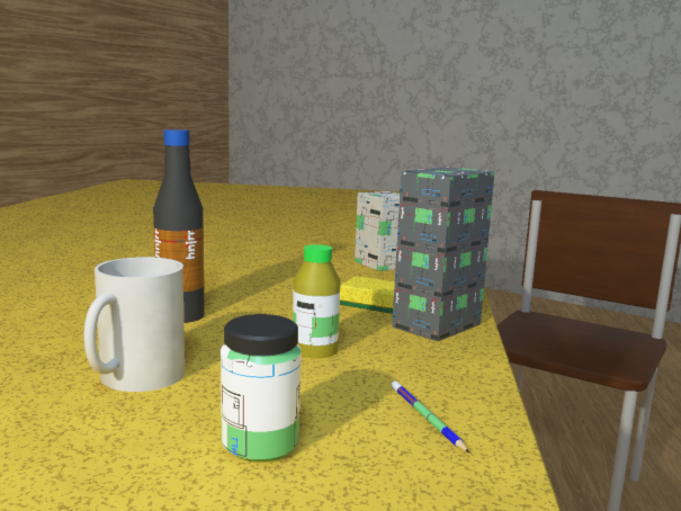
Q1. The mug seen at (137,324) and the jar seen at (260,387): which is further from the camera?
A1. mug

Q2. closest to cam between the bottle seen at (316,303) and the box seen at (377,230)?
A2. bottle

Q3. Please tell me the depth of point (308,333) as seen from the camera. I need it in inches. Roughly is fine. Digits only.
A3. 27

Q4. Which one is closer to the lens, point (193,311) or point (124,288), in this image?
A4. point (124,288)

